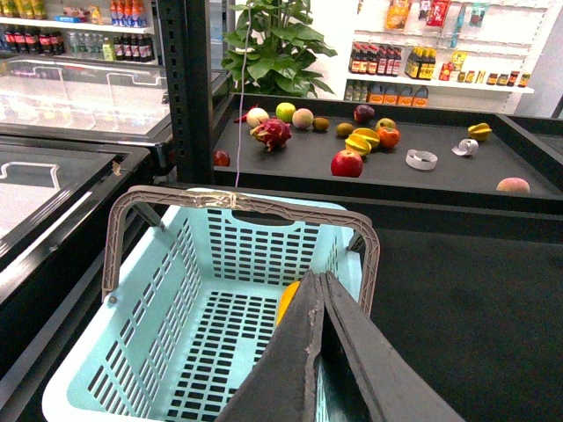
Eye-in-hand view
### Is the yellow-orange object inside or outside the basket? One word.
Inside

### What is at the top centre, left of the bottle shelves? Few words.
A leafy green plant

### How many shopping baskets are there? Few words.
Just one

### Which sits in front relative to the camera, the spot at pixel <276, 294> or the basket at <168, 291>?
basket at <168, 291>

